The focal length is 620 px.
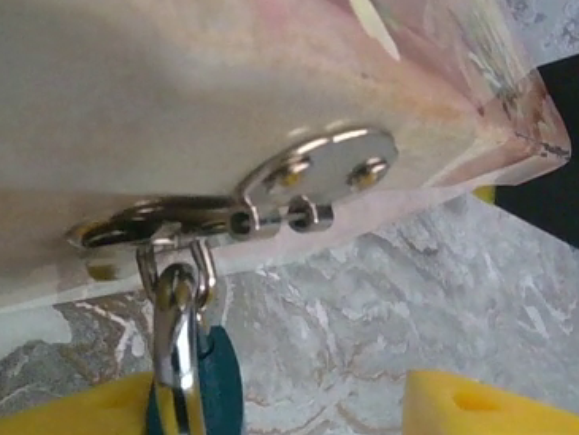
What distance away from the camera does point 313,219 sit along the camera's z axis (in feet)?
0.231

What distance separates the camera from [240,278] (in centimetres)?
17.0

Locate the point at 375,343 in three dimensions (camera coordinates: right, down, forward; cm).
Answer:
(2.9, 4.3, 22.0)

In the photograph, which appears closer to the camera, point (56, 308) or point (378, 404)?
point (56, 308)

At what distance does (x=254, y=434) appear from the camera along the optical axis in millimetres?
154

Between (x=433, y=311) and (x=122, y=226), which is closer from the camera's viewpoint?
(x=122, y=226)

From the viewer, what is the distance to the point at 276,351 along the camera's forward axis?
0.173 m

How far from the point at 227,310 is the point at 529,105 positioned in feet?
0.287

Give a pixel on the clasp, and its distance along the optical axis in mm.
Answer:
[300,173], 60 mm

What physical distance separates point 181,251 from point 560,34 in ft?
2.214

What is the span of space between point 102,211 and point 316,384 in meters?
0.133

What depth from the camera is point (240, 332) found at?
0.532 ft

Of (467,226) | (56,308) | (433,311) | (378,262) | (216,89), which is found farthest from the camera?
(467,226)

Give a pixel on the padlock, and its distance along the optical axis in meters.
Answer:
(194, 424), 0.066 meters

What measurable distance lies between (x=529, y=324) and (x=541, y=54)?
37.7 centimetres

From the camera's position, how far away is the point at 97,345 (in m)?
0.125

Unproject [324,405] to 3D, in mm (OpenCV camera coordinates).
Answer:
(10, 53, 181)

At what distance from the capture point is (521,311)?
0.385 metres

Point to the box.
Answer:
(88,26)

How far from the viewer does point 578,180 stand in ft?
0.540
